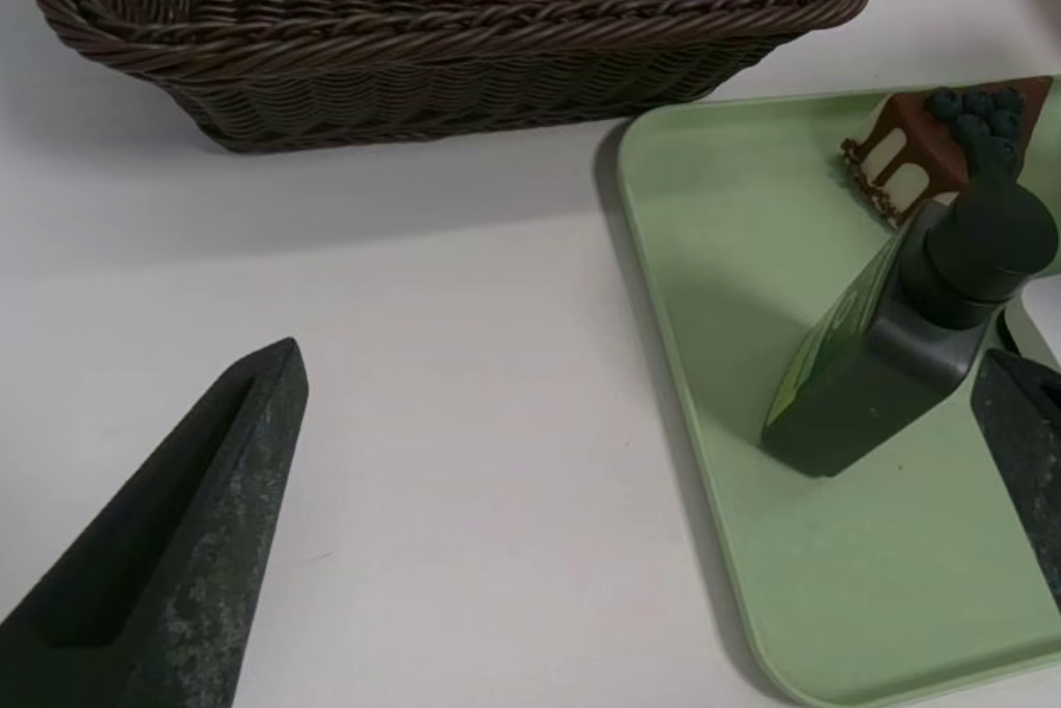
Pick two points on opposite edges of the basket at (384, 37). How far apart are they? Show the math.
True size ≈ 27.1 cm
Edges: (48, 22), (843, 22)
Size in the image = 843 − 48 = 795 px
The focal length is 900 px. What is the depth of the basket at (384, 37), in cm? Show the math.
Depth = focal length × true size ÷ size in the image = 900 × 27.1 ÷ 795 = 30.7 cm
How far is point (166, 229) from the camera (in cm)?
36.4
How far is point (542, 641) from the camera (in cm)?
32.5
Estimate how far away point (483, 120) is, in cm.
39.4
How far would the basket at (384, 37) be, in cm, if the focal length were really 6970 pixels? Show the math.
Depth = focal length × true size ÷ size in the image = 6970 × 27.1 ÷ 795 = 237.6 cm
